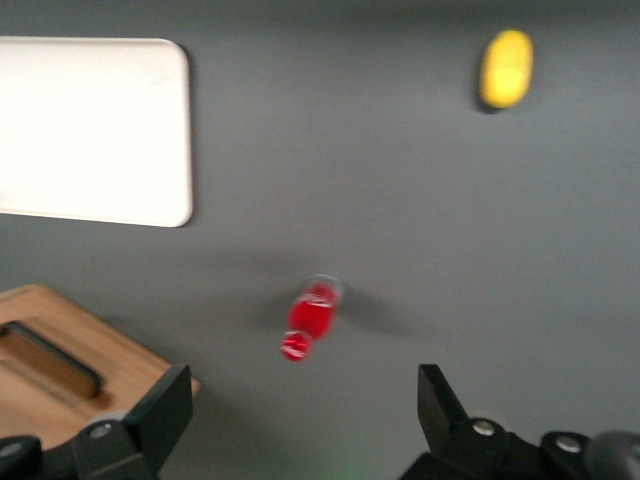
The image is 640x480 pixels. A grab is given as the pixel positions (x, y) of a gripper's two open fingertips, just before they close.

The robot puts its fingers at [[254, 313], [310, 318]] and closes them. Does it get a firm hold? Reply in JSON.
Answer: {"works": false, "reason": "misses"}

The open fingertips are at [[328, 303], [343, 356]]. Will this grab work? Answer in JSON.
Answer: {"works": false, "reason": "misses"}

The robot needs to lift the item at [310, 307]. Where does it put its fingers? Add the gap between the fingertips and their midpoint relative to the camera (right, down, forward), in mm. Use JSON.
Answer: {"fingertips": [[273, 330], [328, 335]], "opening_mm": 64, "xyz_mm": [-27, 104, 435]}

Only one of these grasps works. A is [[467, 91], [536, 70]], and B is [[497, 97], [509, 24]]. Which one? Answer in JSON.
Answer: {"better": "A", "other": "finger_hits_object"}

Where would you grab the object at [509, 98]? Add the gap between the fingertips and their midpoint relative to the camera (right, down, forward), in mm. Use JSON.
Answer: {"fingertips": [[474, 71], [530, 72]], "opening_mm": 66, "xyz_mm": [219, -208, 473]}

